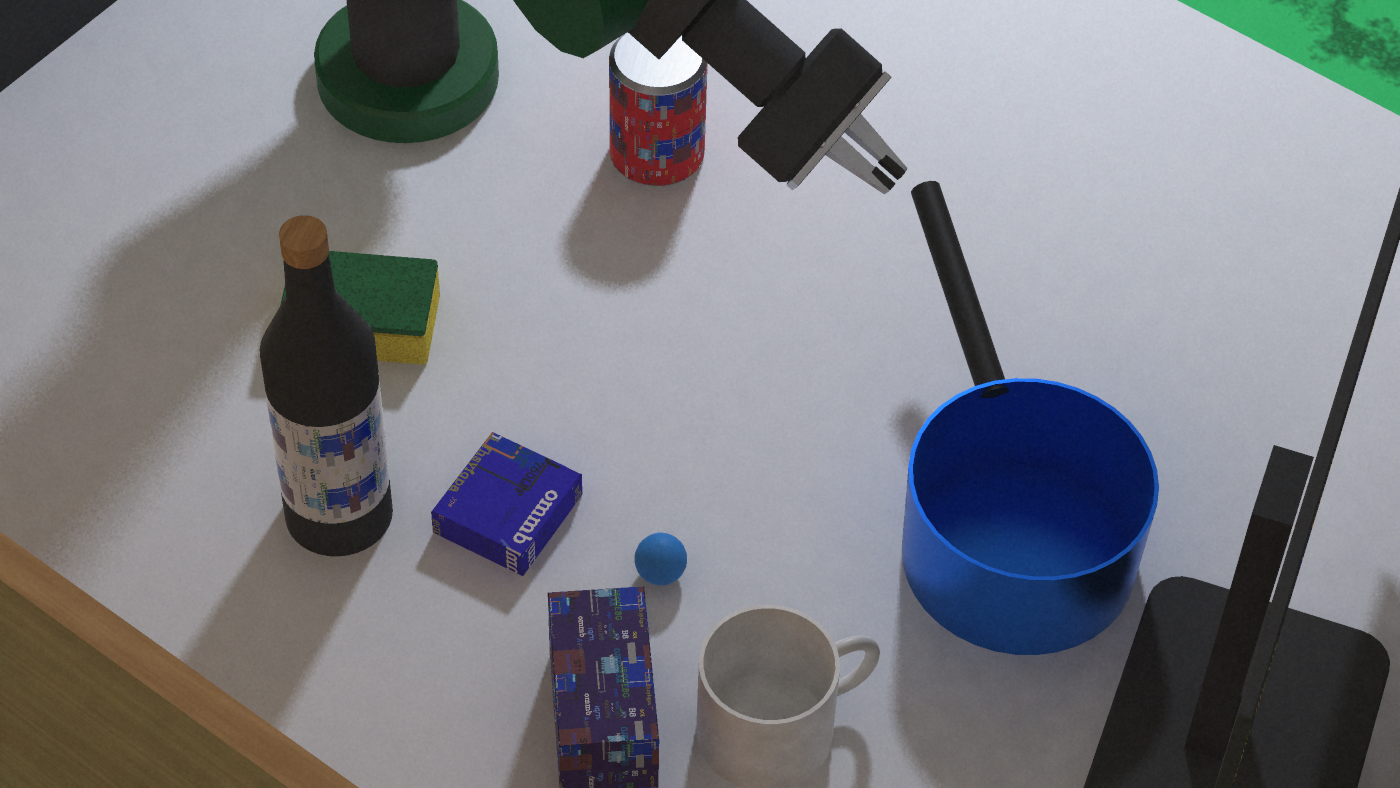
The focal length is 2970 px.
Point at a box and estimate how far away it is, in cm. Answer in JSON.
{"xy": [507, 503], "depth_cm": 207.4}
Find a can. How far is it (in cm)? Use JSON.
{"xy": [656, 112], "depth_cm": 222.4}
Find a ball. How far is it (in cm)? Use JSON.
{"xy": [660, 559], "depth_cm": 204.0}
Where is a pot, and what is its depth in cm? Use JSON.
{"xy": [1019, 491], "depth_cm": 211.8}
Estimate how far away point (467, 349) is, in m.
2.192
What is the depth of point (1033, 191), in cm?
230.0
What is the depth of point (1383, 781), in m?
1.983
